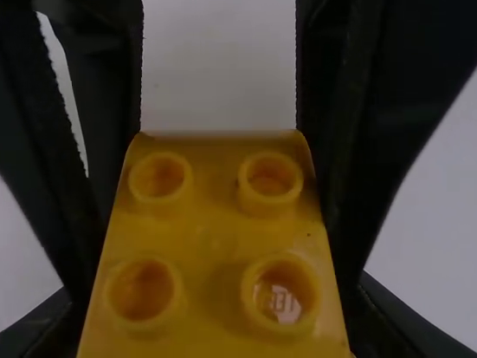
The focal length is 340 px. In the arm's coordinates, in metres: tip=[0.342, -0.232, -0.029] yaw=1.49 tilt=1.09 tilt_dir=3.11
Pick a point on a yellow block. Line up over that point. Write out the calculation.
Yellow block: at (212, 232)
Where the gripper would land: (219, 275)
Error right in the image ≈ 0.002 m
Error up in the image ≈ -0.005 m, after correcting for the viewing angle (in raw pixels, the point is above the landing spot)
Image right, in the arm's axes = (cos(yaw), sin(yaw)) = (cos(1.49), sin(1.49)) = (0.081, 0.997)
Image up, in the arm's axes = (-sin(yaw), cos(yaw)) = (-0.997, 0.081)
Move = error right × image right + error up × image up = 0.002 × (0.081, 0.997) + (-0.005) × (-0.997, 0.081) = (0.005, 0.002) m
Goal = tip + move = (0.342, -0.232) + (0.005, 0.002) = (0.347, -0.230) m
Length of the move = √(0.005² + 0.002²) = 0.005 m
Lined up already (within 0.02 m)? 0.005 < 0.02, so yes
